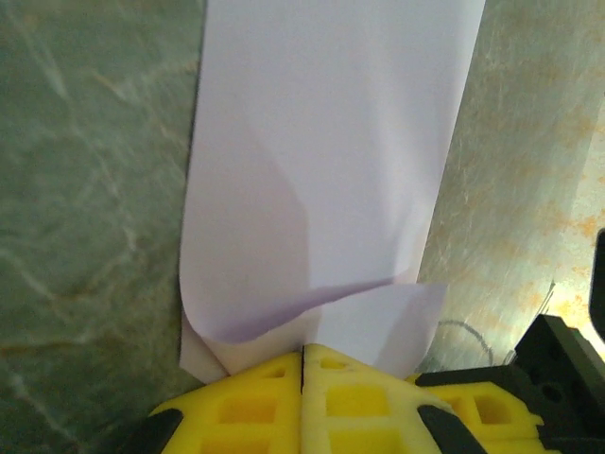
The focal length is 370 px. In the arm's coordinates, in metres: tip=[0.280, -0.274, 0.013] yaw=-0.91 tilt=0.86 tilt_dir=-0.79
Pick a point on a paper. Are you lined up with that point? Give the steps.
Paper: at (328, 99)
Going straight down, the gripper lands at: (294, 360)
Error right in the picture ≈ 0.011 m
Error up in the picture ≈ 0.062 m
Picture right, in the arm's axes = (cos(yaw), sin(yaw)) = (cos(-0.91), sin(-0.91)) = (0.614, -0.790)
Picture up, in the arm's axes = (-sin(yaw), cos(yaw)) = (0.790, 0.614)
Move = error right × picture right + error up × picture up = 0.011 × (0.614, -0.790) + 0.062 × (0.790, 0.614) = (0.056, 0.029) m
New position = tip + move = (0.280, -0.274) + (0.056, 0.029) = (0.336, -0.245) m
Length of the move = √(0.056² + 0.029²) = 0.063 m
Lined up (within 0.02 m)? 0.063 ≥ 0.02, so no
